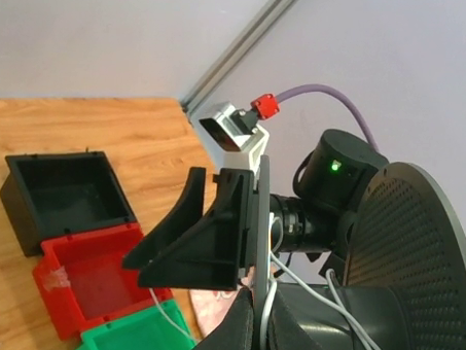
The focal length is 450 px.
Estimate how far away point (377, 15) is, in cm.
75.6
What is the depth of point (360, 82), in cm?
79.8
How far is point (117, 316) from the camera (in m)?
0.548
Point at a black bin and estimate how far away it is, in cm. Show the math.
Pixel: (64, 199)
Endpoints: (6, 210), (115, 174)
Span in the image = √((115 - 6)² + (210 - 174)²) = 115 px
Physical span ≈ 16.5 cm
Depth = focal length × physical span / span in the image = 450 × 16.5 / 115 = 64.6 cm
